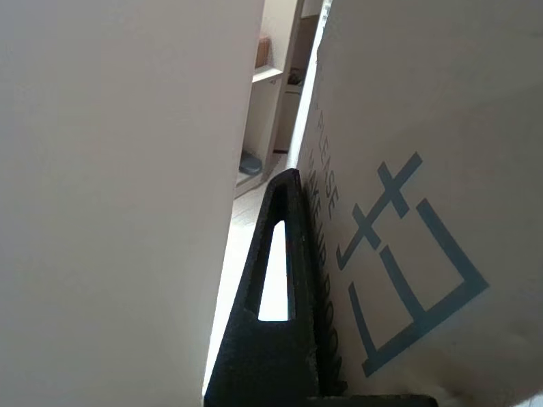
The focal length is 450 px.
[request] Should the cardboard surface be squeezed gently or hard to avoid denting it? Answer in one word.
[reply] Gently
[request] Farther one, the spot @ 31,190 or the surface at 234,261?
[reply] the surface at 234,261
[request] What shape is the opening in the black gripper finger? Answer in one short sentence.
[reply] It is a tall, narrow opening that tapers toward the top.
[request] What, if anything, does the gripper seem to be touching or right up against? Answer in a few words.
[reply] The printed cardboard surface
